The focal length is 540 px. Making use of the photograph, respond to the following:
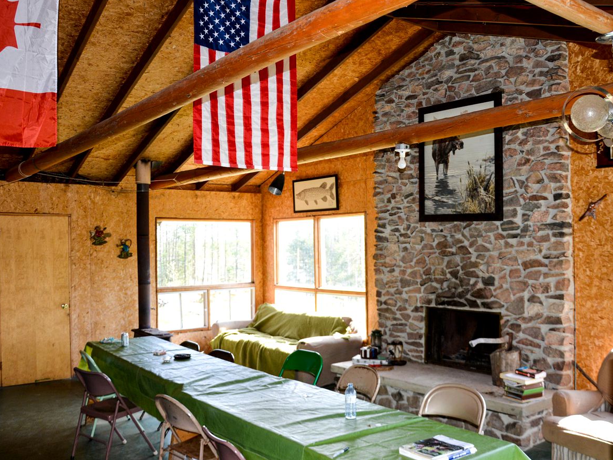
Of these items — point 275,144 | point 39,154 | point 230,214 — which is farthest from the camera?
point 230,214

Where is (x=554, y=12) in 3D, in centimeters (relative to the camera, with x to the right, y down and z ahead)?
(122, -107, 265)

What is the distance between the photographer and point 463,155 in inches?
252

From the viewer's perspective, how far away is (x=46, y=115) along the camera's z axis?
3.40m

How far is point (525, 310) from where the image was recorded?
5.80m

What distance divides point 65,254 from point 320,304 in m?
4.07

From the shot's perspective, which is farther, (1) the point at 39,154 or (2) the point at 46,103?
(1) the point at 39,154

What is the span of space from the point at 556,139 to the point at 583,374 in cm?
240

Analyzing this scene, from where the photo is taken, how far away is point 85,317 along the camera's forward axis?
28.3 ft

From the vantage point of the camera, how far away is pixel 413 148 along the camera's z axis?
702 cm

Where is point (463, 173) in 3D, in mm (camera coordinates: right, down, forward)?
(1850, -665, 6402)

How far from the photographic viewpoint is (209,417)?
3.81 metres

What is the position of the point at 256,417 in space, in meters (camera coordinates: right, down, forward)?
(-0.32, 1.20, 3.50)

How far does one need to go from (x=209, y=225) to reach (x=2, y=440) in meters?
5.00

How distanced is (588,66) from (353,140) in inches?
97.1

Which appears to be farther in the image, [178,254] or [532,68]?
[178,254]

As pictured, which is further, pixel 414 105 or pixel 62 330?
pixel 62 330

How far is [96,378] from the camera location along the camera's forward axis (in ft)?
15.8

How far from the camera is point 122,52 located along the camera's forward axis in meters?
5.83

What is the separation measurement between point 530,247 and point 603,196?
34.8 inches

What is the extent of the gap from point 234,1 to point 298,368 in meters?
3.42

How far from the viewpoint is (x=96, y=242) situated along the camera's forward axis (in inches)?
341

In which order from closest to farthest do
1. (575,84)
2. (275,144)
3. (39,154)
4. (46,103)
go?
1. (46,103)
2. (275,144)
3. (575,84)
4. (39,154)
